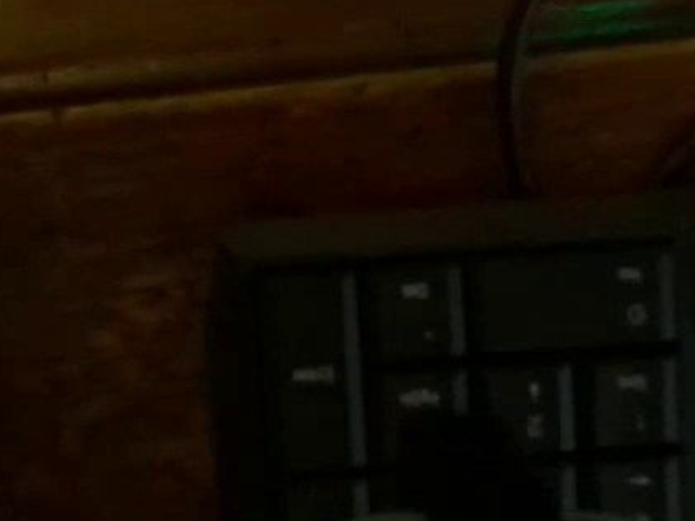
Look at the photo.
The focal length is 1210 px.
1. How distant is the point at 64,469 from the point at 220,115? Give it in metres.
about 0.079 metres
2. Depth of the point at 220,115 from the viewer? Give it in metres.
about 0.235 metres
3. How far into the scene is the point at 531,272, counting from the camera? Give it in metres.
about 0.217 metres
